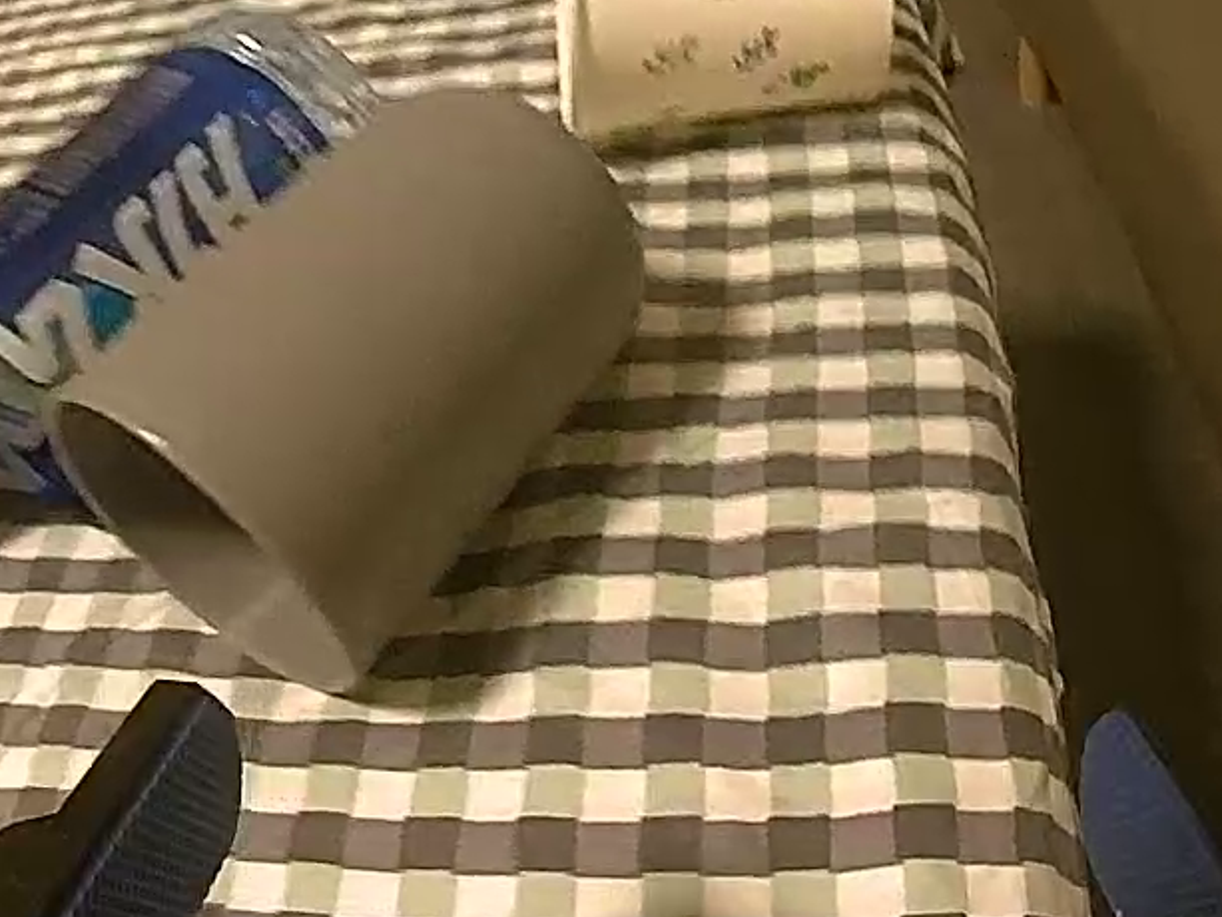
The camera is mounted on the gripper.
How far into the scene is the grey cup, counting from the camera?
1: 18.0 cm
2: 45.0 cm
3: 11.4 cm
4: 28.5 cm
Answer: 1
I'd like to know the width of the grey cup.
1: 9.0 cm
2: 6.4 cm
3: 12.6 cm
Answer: 2
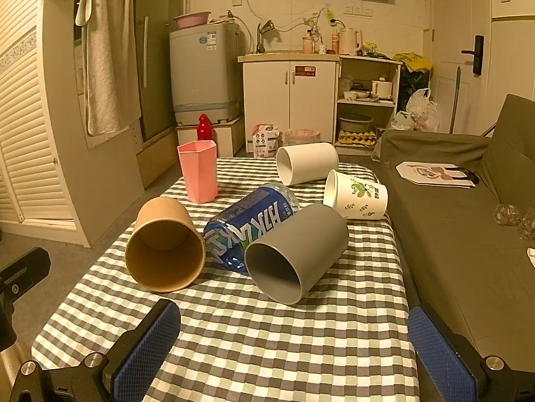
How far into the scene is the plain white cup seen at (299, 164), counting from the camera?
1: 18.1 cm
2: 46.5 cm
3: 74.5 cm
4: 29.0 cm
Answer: 2
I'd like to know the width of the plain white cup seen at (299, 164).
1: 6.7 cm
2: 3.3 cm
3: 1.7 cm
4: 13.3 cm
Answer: 1
